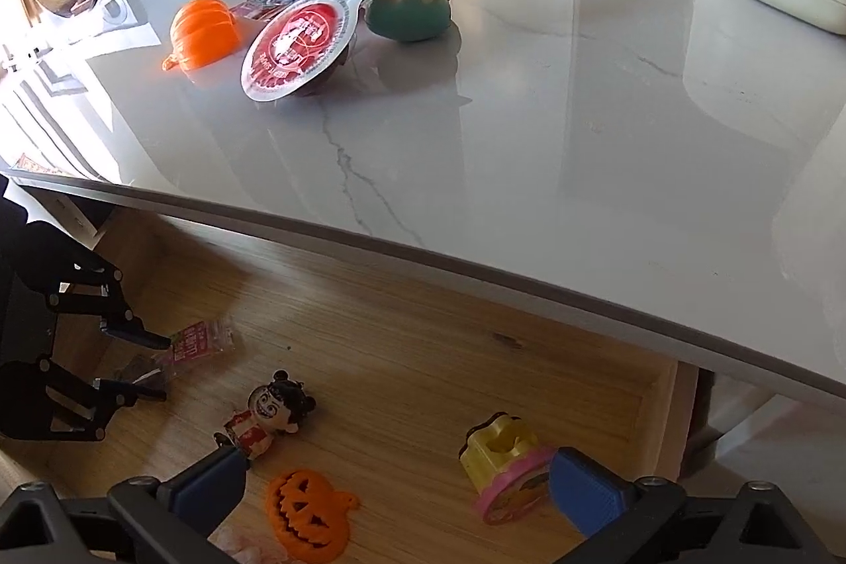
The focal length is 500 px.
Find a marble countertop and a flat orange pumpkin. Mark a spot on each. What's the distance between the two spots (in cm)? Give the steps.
Marble countertop: at (588, 151), depth ≈ 14.1 cm
Flat orange pumpkin: at (306, 514), depth ≈ 24.7 cm
Gap in the image plane ≈ 18.6 cm
Depth gap = 24.7 - 14.1 = 10.6 cm
Total distance = √(gap in the image plane² + depth gap²) = √(18.6² + 10.6²) = 21.4 cm
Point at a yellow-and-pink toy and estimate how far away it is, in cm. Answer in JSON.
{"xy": [505, 463], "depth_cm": 22.0}
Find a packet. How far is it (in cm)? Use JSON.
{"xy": [197, 341], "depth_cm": 33.5}
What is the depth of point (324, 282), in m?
0.320
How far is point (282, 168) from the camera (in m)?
0.161
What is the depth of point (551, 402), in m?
0.268
